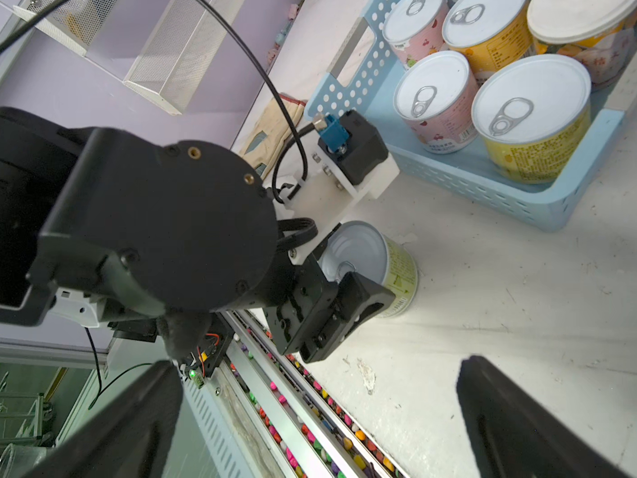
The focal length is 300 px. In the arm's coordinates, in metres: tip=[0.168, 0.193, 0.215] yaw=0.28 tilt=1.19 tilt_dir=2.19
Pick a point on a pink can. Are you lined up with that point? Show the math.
Pink can: pixel (436, 90)
Where the gripper would land, going straight down: (495, 403)
Offset right in the picture ≈ 0.037 m, after correcting for the viewing angle (in raw pixels, the point is left of the landing spot)
Offset up in the picture ≈ 0.237 m
Picture right, in the arm's axes = (cos(yaw), sin(yaw)) = (cos(0.28), sin(0.28)) = (0.961, 0.276)
Picture up, in the arm's axes = (-sin(yaw), cos(yaw)) = (-0.276, 0.961)
Move = offset right × picture right + offset up × picture up = 0.037 × (0.961, 0.276) + 0.237 × (-0.276, 0.961) = (-0.030, 0.238) m
Target = tip + move = (0.168, 0.193) + (-0.030, 0.238) = (0.138, 0.431) m
Distance to move = √((-0.030)² + 0.238²) = 0.240 m
Lined up (within 0.02 m)? 0.240 ≥ 0.02, so no
